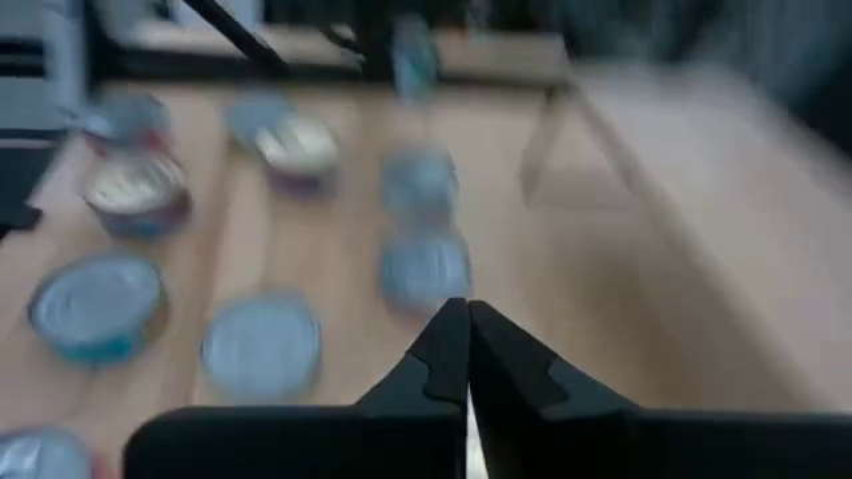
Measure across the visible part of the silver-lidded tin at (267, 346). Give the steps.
Physical size: about 8.4 cm
Opposite edges: (203, 346), (320, 346)
Size in the image = 320 - 203 = 117 px
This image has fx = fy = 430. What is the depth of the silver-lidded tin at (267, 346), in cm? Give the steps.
Depth = focal length * physical size / size in the image = 430 * 8.4 / 117 = 30.9 cm
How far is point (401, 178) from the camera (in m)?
0.483
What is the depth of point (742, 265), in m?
0.292
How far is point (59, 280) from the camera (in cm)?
32.8
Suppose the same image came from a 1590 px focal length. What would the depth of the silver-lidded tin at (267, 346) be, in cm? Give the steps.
Depth = focal length * physical size / size in the image = 1590 * 8.4 / 117 = 114.2 cm
